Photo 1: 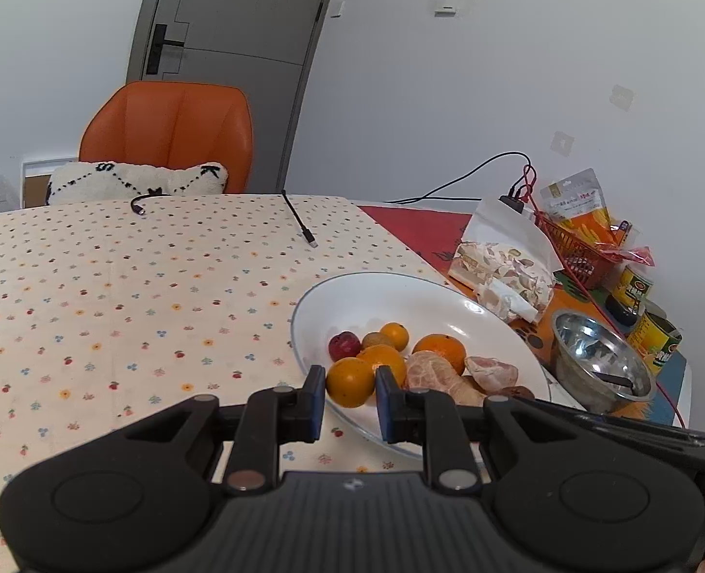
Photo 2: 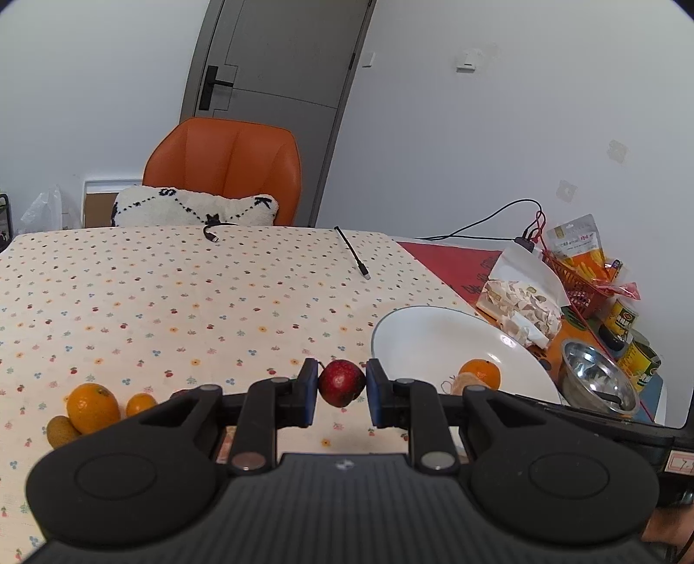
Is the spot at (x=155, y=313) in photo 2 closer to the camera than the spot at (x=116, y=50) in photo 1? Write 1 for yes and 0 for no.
1
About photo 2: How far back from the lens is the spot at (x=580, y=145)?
0.652 metres
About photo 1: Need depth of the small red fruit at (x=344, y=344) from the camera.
0.257 metres
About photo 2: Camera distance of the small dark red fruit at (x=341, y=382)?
0.130 metres
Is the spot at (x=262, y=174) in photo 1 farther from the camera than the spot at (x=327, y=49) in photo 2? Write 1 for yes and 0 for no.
1
